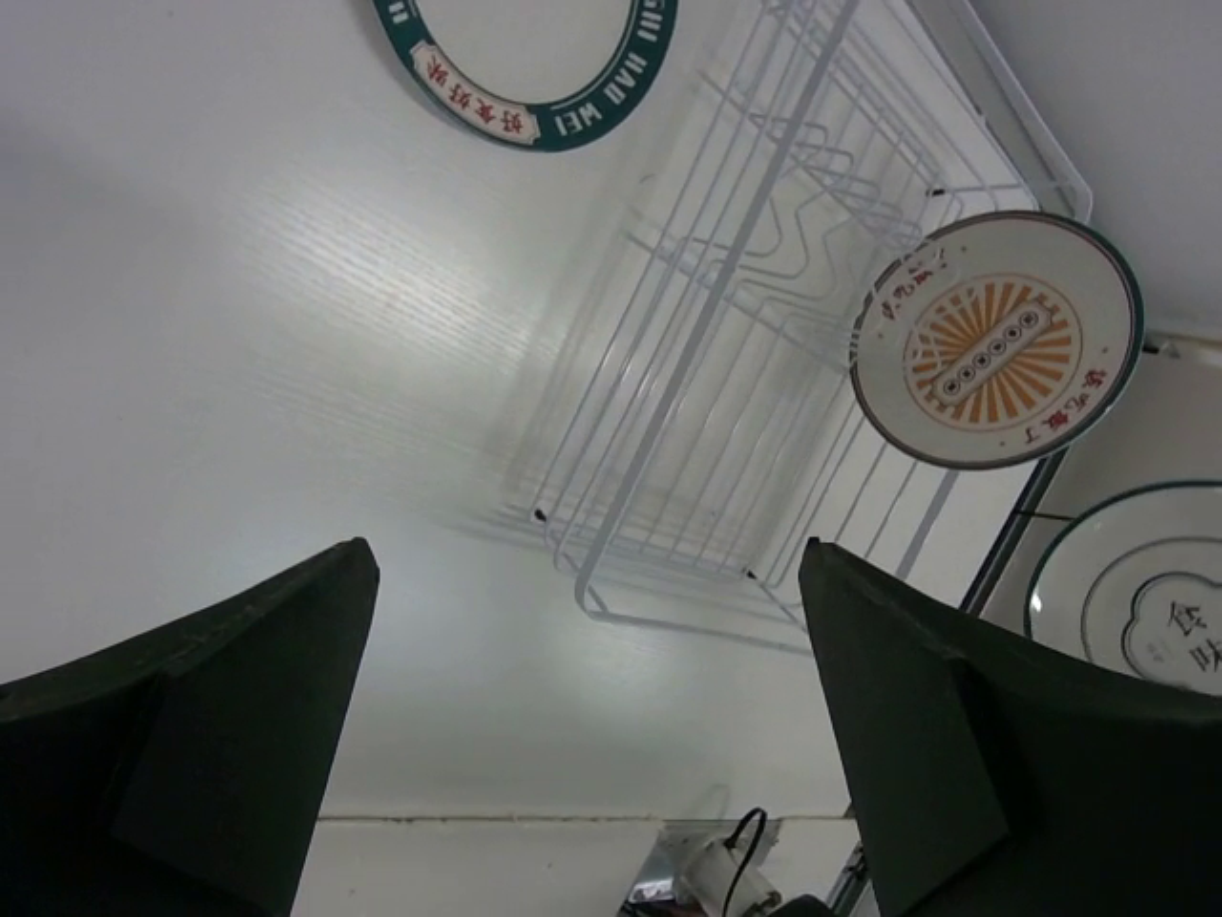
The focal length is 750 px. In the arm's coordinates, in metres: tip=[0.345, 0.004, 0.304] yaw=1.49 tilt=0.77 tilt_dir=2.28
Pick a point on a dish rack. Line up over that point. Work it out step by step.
Dish rack: pixel (715, 444)
Spot straight below the gripper: (272, 332)
Gap right in the image ≈ 0.306 m
Gap up in the image ≈ -0.123 m
Image right, in the arm's axes = (cos(yaw), sin(yaw)) = (cos(1.49), sin(1.49)) = (0.081, 0.997)
Image up, in the arm's axes = (-sin(yaw), cos(yaw)) = (-0.997, 0.081)
Move = gap right × image right + gap up × image up = 0.306 × (0.081, 0.997) + (-0.123) × (-0.997, 0.081) = (0.147, 0.295) m
Goal = tip + move = (0.345, 0.004) + (0.147, 0.295) = (0.492, 0.299) m
Length of the move = √(0.147² + 0.295²) = 0.330 m
Lined up to begin with (within 0.02 m)? 0.330 ≥ 0.02, so no
